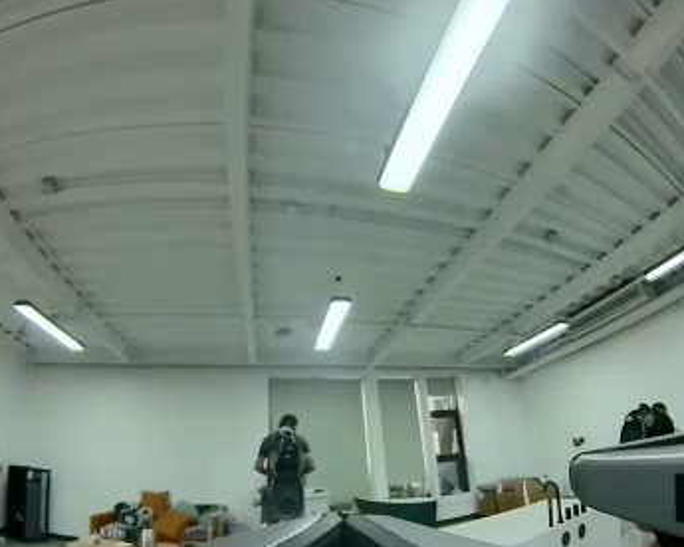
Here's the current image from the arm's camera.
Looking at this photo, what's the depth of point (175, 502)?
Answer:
289.3 centimeters.
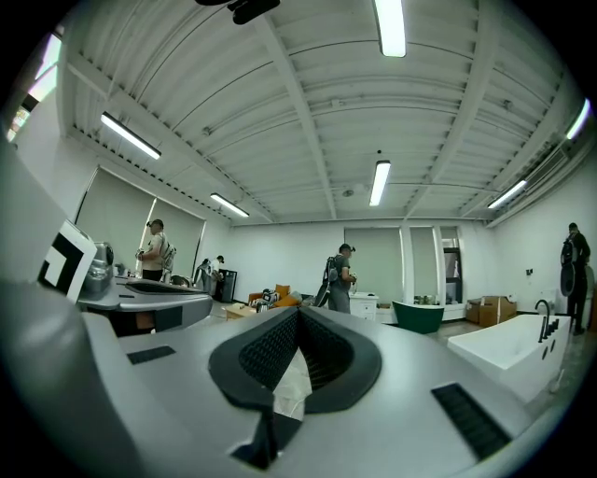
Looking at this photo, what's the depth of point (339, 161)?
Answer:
201.0 centimeters.
